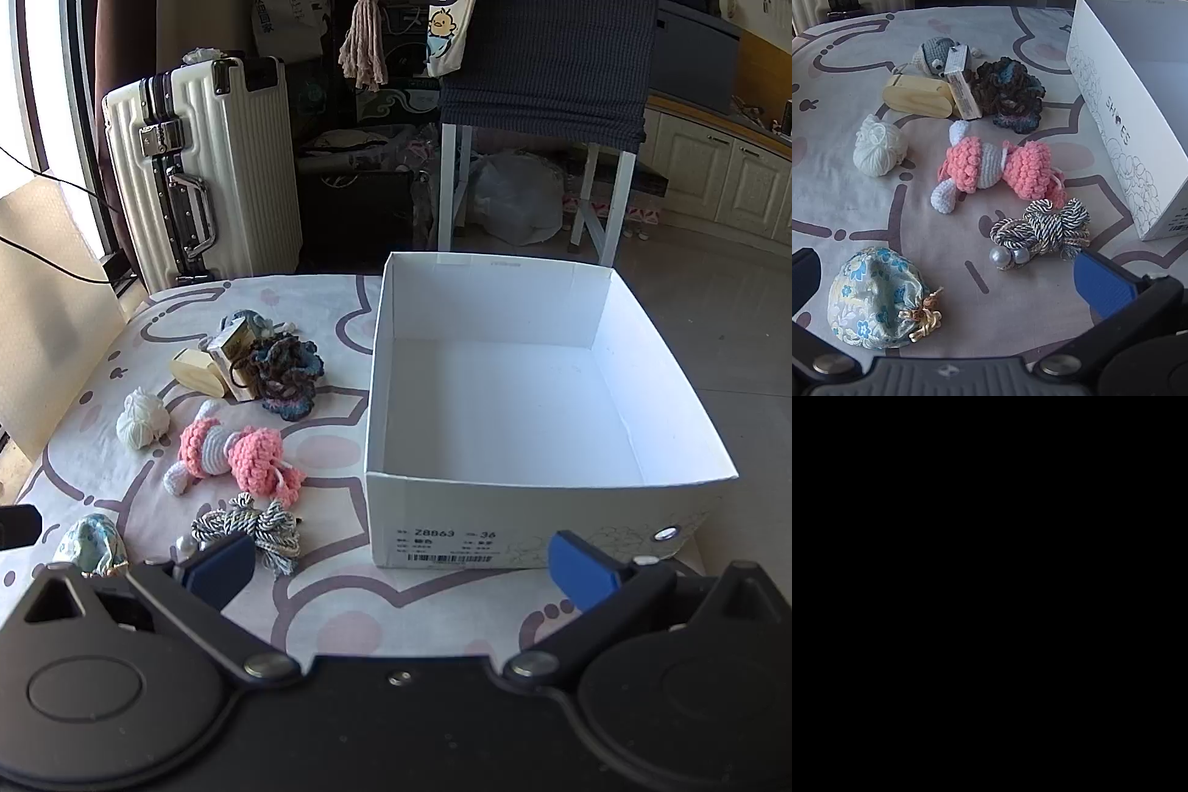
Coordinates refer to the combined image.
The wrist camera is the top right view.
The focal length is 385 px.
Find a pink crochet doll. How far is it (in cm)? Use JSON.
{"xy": [990, 168], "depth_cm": 36.8}
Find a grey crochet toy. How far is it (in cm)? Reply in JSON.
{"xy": [935, 52], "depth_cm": 49.1}
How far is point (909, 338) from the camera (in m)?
0.29
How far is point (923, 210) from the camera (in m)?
0.39
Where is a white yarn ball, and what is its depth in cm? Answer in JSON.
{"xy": [879, 148], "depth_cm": 39.4}
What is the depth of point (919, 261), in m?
0.35
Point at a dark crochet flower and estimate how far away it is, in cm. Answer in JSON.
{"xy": [1010, 94], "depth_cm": 41.9}
